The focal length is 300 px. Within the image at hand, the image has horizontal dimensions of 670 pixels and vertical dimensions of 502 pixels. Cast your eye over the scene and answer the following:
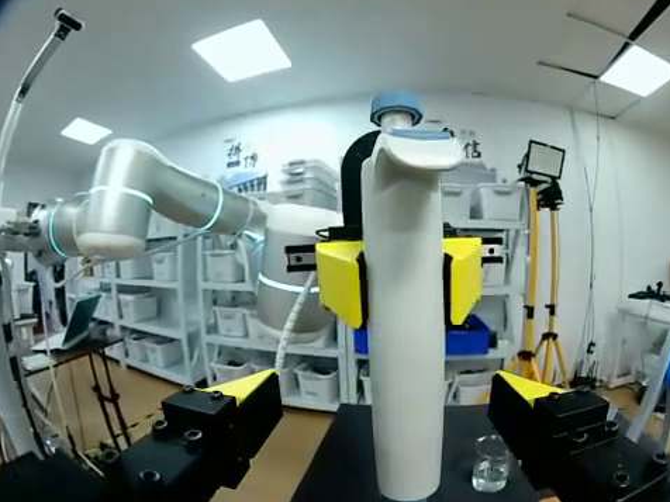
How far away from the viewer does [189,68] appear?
1.879 m

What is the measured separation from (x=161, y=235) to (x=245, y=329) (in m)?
1.167

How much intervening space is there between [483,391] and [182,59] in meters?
3.325

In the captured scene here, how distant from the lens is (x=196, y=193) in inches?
20.29

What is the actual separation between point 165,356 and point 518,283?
3.163 metres

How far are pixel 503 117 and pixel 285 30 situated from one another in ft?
6.290

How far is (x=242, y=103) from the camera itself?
8.440 feet

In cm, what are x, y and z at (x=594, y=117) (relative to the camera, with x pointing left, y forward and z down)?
(-243.7, 185.0, -141.2)

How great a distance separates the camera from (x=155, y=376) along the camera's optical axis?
241.1 cm

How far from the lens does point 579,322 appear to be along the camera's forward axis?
1.838 meters

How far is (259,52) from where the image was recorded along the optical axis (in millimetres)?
1781

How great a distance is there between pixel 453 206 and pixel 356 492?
170.1cm

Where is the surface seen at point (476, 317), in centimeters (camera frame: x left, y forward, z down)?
(-105.3, 201.1, 49.5)

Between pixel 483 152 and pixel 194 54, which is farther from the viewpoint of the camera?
pixel 483 152

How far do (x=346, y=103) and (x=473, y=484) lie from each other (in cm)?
276.3

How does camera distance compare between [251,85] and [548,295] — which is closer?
[548,295]

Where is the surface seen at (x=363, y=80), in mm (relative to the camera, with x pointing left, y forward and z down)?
(-186, 2235, -1456)

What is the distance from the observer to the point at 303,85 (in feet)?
7.595

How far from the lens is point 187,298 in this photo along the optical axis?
102.27 inches

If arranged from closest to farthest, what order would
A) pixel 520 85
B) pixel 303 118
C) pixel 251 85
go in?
1. pixel 520 85
2. pixel 251 85
3. pixel 303 118

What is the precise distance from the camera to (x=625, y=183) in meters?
1.749

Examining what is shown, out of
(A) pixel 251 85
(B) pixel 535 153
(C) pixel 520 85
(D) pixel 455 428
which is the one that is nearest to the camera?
(D) pixel 455 428
